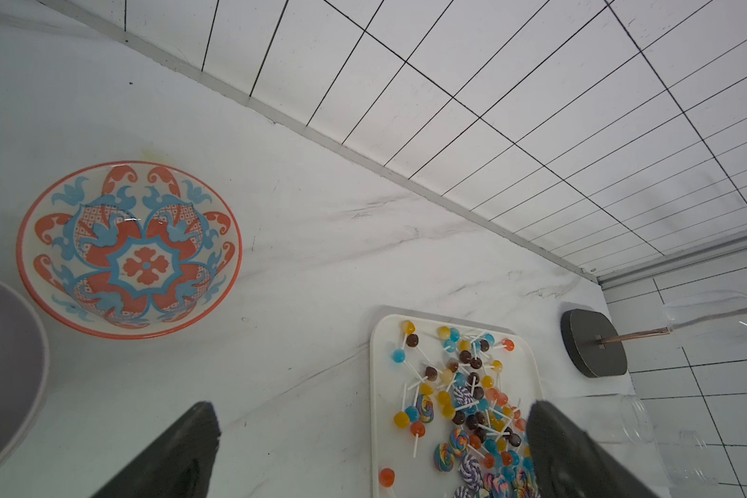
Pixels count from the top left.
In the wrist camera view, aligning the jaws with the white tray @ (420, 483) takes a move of 5.4 cm right and 25.9 cm down.
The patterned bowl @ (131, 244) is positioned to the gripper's left.
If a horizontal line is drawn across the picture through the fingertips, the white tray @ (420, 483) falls below it.
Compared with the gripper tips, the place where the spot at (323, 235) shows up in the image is higher.
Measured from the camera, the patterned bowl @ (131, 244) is 24.0 cm away.
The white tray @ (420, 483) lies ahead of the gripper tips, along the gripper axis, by 11.5 cm.
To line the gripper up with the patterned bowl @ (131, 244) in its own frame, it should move 17.8 cm left and 2.6 cm down.
